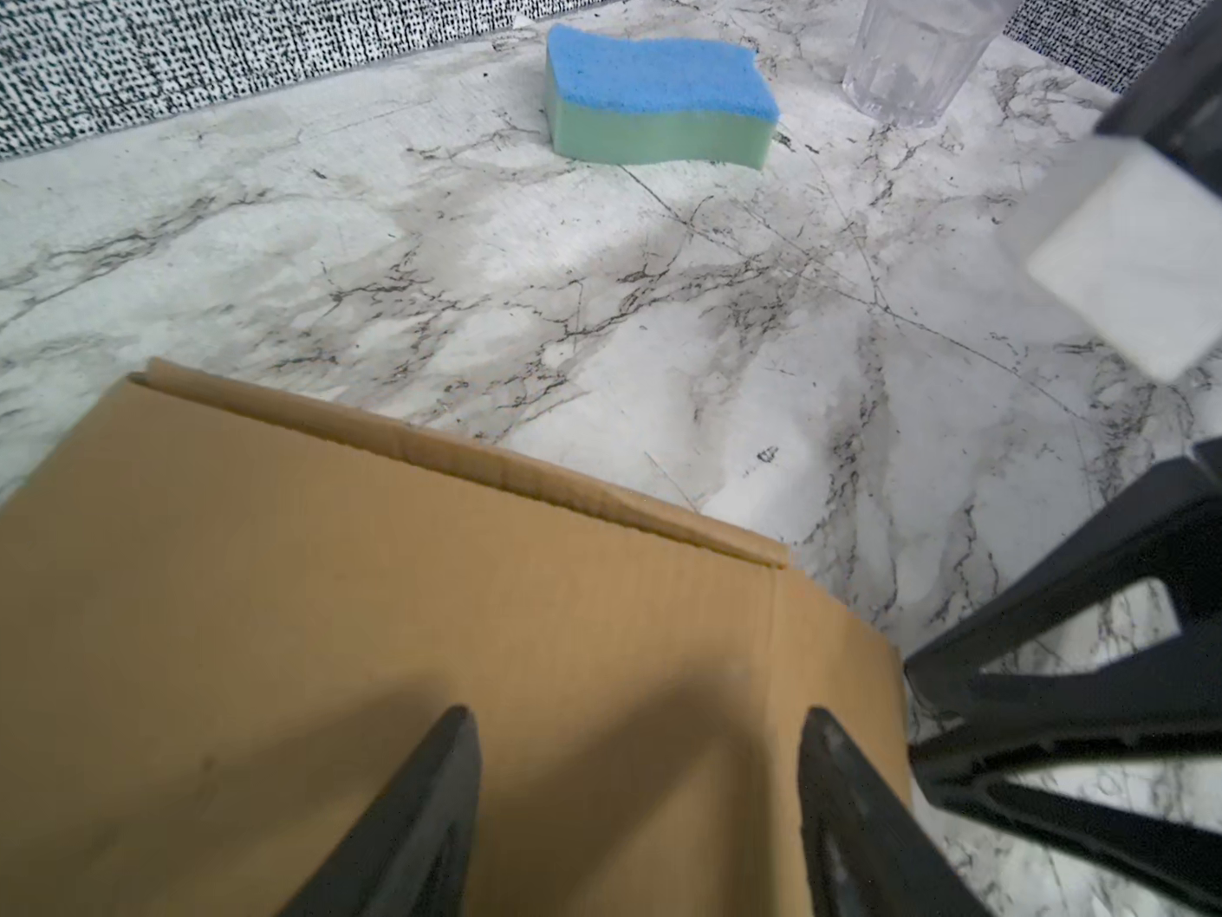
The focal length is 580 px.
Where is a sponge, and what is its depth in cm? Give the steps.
Position in the image: (657, 83)
Edges: (545, 90), (780, 114)
Size in pixels = sqrt((780 - 545)^2 + (114 - 90)^2) = 236 px
Actual size: about 11.3 cm
Distance = focal length * actual size / size in pixels = 580 * 11.3 / 236 = 27.8 cm
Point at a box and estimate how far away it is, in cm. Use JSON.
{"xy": [319, 642], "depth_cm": 10.6}
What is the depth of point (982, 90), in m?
0.401
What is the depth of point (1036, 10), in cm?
49.9
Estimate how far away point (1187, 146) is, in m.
0.074
